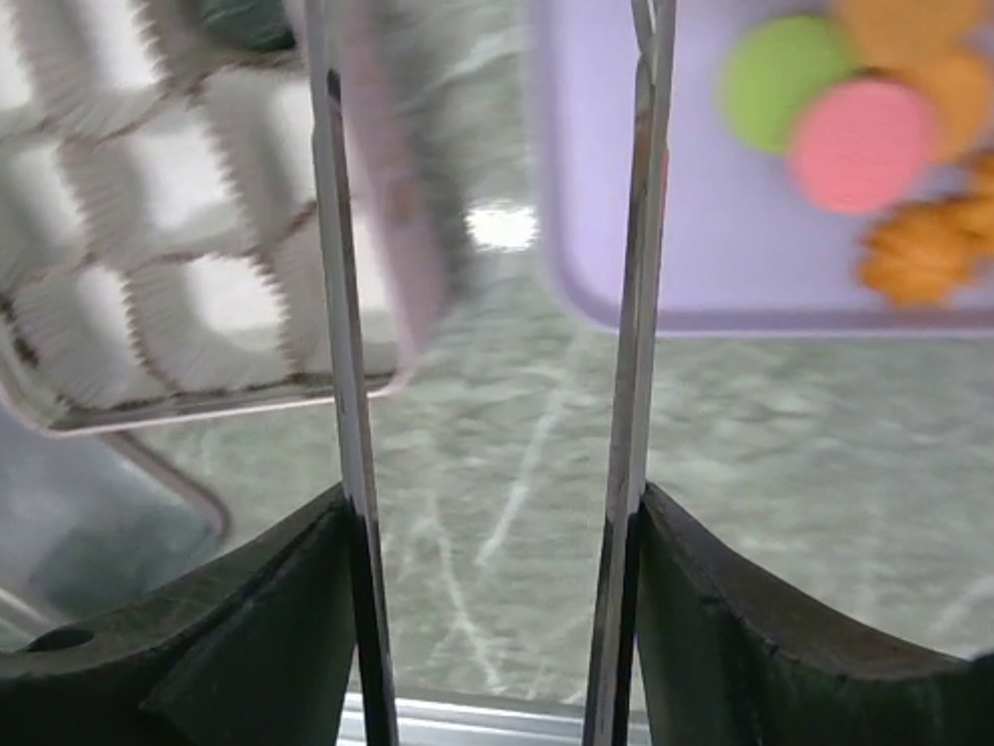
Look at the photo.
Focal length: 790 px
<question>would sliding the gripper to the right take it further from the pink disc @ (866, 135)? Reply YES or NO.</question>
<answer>NO.</answer>
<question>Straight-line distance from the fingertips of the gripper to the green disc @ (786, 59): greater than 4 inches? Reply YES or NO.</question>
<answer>YES.</answer>
